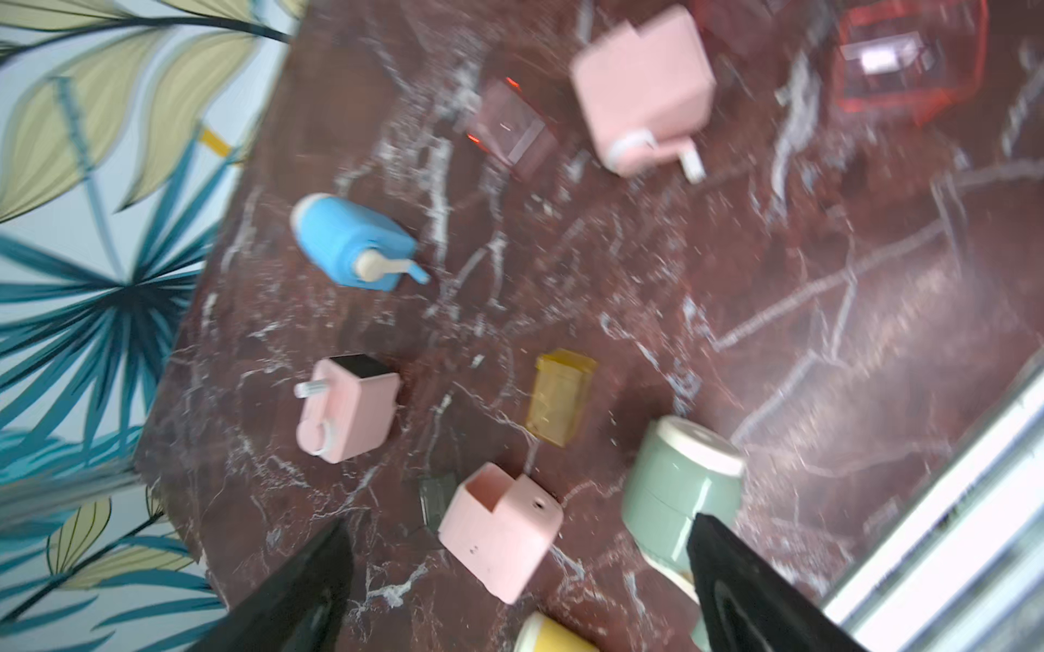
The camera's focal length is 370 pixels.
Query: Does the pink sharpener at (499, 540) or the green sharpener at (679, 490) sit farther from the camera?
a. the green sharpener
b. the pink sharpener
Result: b
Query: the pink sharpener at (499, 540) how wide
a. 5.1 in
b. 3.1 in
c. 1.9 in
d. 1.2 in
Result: b
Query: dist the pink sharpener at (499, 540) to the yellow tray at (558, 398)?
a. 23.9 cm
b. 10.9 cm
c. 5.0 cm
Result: b
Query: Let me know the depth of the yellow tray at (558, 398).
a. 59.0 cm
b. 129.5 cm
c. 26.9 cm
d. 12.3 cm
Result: c
